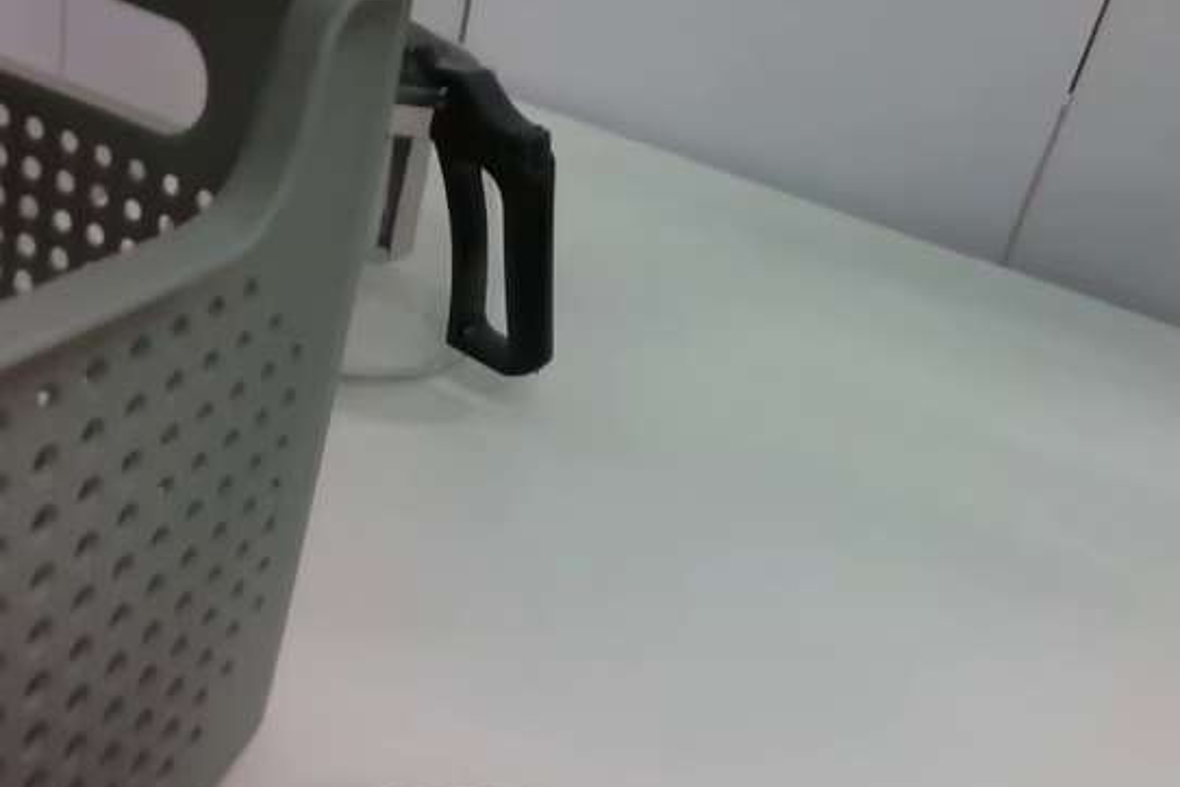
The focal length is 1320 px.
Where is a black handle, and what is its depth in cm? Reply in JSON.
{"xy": [481, 133], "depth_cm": 45.7}
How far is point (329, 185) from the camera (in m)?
0.24
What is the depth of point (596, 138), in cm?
86.3
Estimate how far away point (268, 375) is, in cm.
24.6
